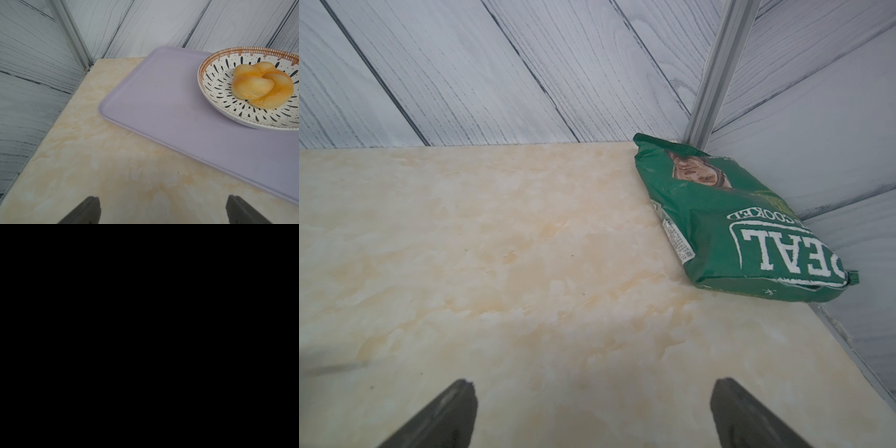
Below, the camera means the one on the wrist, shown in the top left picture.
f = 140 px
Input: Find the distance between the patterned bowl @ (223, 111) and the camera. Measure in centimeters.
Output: Around 18.6 centimeters.
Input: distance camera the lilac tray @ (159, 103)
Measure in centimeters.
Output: Around 24.9 centimeters.
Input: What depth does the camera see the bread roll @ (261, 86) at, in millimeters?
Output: Around 198 millimeters.
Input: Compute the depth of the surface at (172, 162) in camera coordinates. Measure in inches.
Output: Around 6.9 inches.
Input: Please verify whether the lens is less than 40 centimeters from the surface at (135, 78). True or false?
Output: True.
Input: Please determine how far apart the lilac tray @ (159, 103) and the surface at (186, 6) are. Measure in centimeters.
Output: Around 22.6 centimeters.
